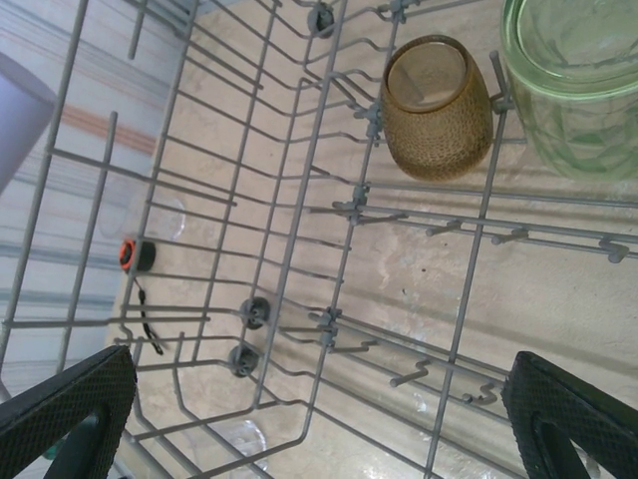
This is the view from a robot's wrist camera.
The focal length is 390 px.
Would you say the green cup at (573,80) is behind the amber cup at (436,105), depth-wise, from the camera's view? -> No
Would you say pixel (332,320) is behind pixel (511,337), depth-wise, from the camera's view? -> Yes
Would you say pixel (519,413) is behind pixel (527,259), depth-wise, from the camera's view? -> No
